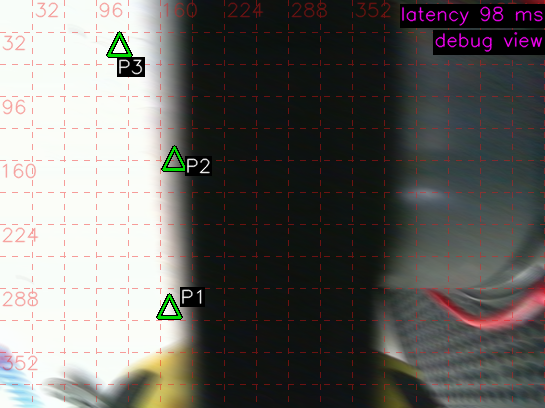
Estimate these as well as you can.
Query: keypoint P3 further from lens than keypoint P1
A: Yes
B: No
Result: B
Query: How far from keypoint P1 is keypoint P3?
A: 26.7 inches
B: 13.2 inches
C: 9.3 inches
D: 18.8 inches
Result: C
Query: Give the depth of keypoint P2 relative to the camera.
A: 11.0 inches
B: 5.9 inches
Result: A
